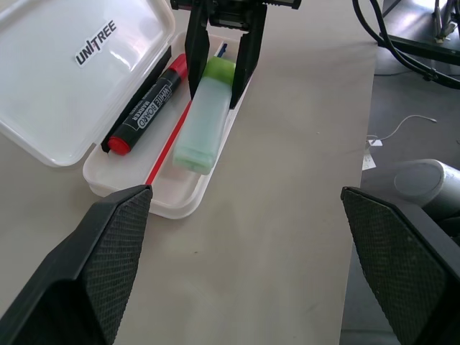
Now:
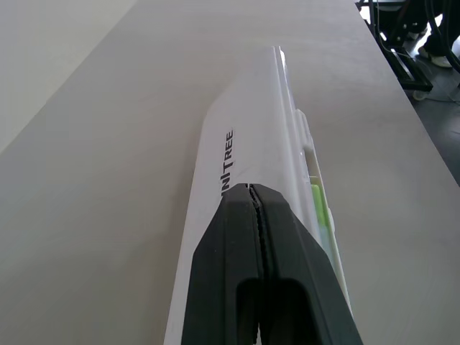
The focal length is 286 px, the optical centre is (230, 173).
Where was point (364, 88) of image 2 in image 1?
[351, 26]
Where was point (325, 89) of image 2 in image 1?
[313, 21]
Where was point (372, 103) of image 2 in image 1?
[349, 40]
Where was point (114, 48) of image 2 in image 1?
out of view
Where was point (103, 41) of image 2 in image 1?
out of view
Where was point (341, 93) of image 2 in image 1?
[325, 26]
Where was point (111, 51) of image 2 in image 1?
out of view
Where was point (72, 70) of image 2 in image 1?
out of view
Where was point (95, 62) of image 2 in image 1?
out of view
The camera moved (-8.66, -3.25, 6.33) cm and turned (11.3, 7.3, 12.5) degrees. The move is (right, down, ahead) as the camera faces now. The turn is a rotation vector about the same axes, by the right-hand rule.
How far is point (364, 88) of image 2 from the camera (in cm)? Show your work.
Match in image 1: (351, 26)
Lens distortion: small
Corrected for the turn = (351, 26) rotated by (-11.3, -7.3, -12.5) degrees = (278, 79)
Shift in x = 278 - 364 = -86 px
Pixels from centre = 278 - 230 = 48 px
Depth = (focal length × move right - pixels from centre × move ahead) / shift = (286 × (-8.66) - 48 × 6.33) / (-86) = (-2476.76 - 303.84) / (-86) = -2780.6 / (-86) = 32.3 cm
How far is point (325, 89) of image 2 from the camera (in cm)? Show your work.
Match in image 1: (313, 21)
Lens distortion: small
Corrected for the turn = (313, 21) rotated by (-11.3, -7.3, -12.5) degrees = (245, 80)
Shift in x = 245 - 325 = -80 px
Pixels from centre = 245 - 230 = 15 px
Depth = (focal length × move right - pixels from centre × move ahead) / shift = (286 × (-8.66) - 15 × 6.33) / (-80) = (-2476.76 - 94.95) / (-80) = -2571.71 / (-80) = 32.1 cm
